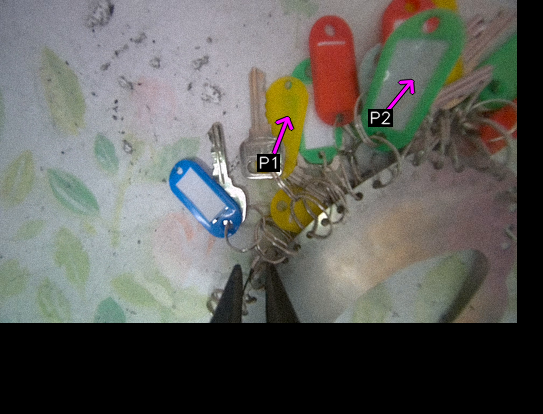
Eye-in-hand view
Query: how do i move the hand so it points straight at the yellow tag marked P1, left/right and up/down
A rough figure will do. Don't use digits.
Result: two centimetres right, then seven centimetres up
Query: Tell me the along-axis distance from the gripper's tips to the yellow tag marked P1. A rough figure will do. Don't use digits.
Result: three centimetres
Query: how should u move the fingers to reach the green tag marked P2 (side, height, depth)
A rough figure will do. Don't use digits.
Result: seven centimetres right, then eight centimetres up, then two centimetres forward
